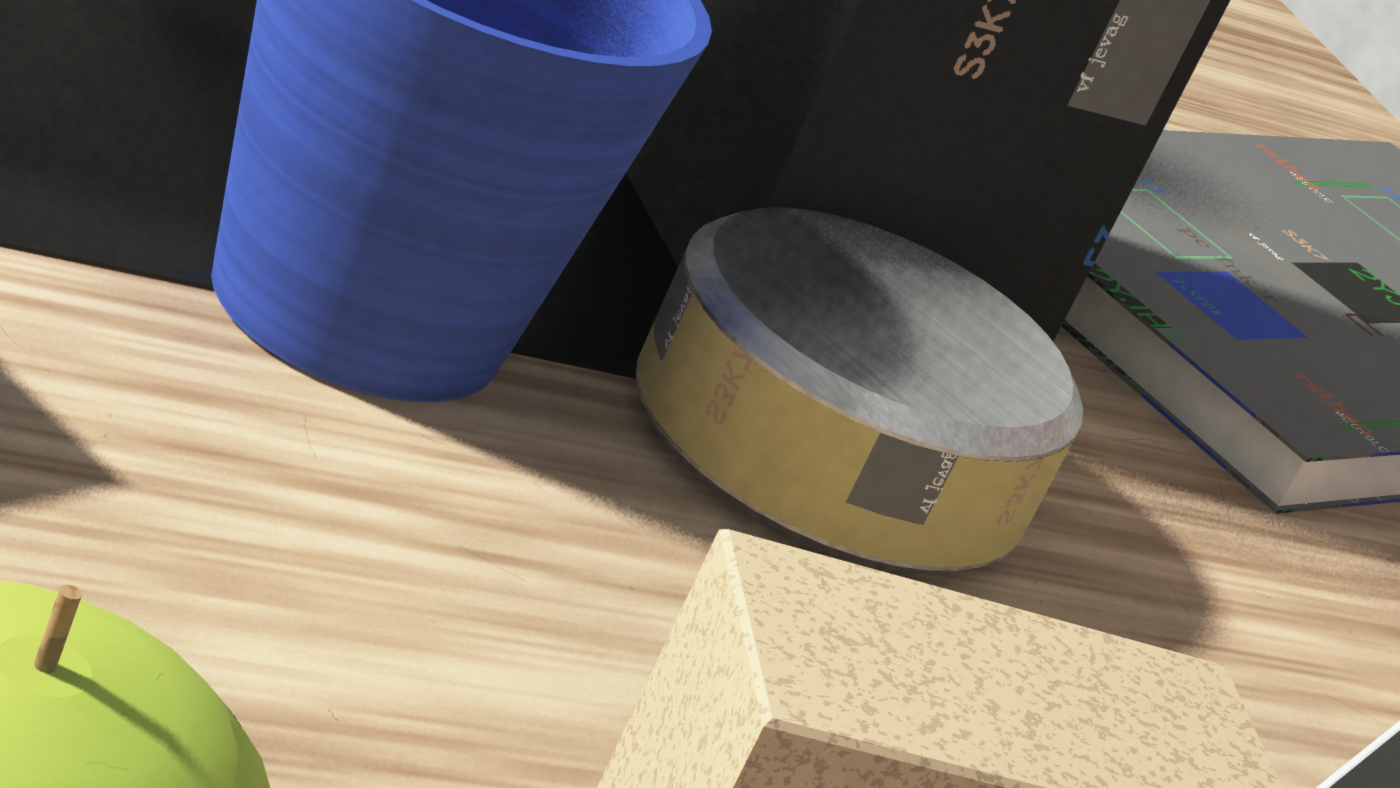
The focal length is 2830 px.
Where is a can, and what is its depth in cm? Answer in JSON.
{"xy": [857, 391], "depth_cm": 52.0}
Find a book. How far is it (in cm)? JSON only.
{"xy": [1262, 309], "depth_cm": 69.6}
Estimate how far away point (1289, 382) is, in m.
0.66
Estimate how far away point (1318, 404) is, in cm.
65.7
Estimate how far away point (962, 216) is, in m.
0.60
